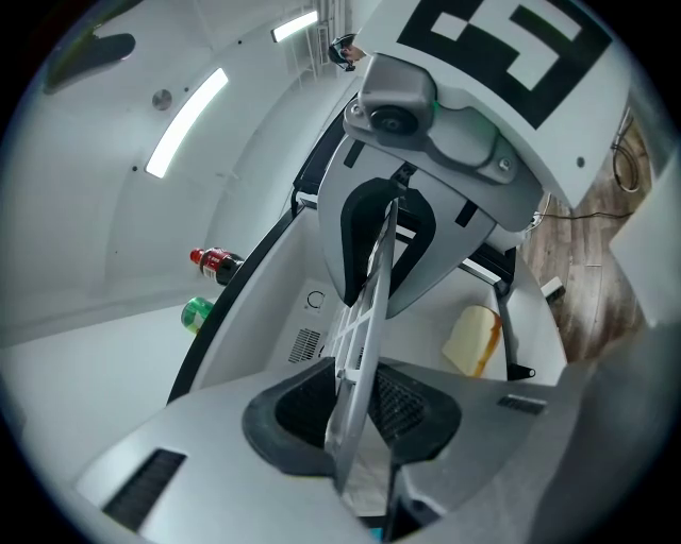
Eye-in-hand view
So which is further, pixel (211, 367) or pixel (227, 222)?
pixel (227, 222)
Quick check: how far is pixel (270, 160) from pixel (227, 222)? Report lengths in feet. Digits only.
4.1
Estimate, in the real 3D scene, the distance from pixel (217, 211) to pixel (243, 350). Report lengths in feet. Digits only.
9.6
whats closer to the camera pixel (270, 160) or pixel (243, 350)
pixel (243, 350)
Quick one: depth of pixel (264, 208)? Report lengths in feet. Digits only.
7.6
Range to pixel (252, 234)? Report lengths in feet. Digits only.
7.6
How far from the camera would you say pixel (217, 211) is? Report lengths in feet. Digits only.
6.9
